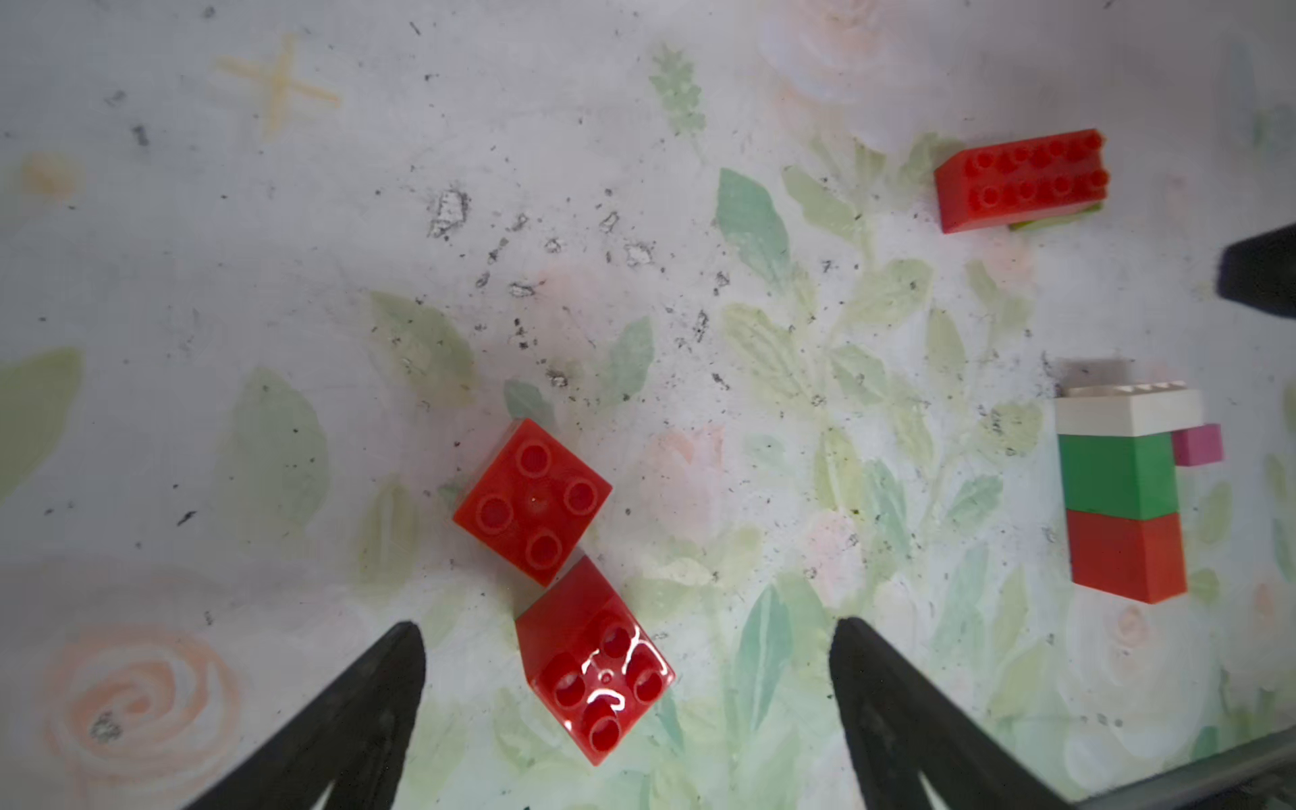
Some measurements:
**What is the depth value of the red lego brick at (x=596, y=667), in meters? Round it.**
approx. 0.13 meters

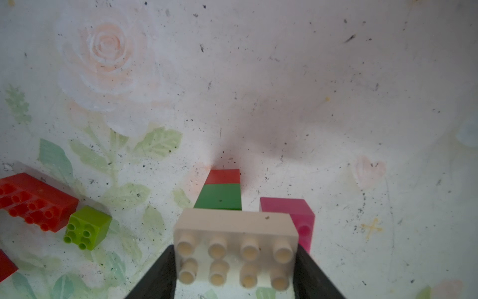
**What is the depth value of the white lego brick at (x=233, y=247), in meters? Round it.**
approx. 0.08 meters

